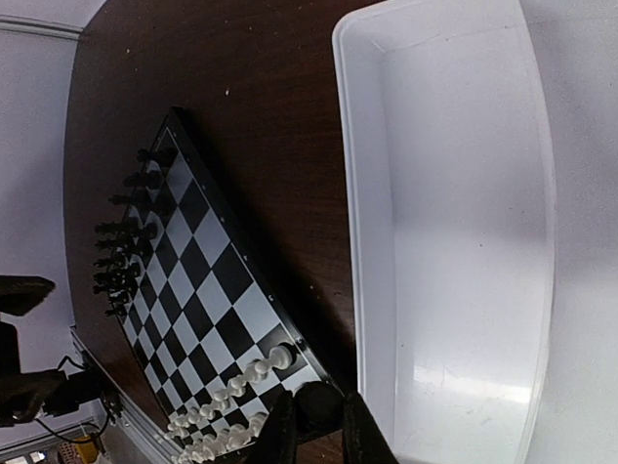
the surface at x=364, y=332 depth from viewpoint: 140 millimeters
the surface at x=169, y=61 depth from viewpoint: 287 millimeters
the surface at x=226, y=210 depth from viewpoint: 222 millimeters
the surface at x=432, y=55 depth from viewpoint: 142 millimeters
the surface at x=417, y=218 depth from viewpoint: 158 millimeters
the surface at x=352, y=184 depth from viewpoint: 136 millimeters
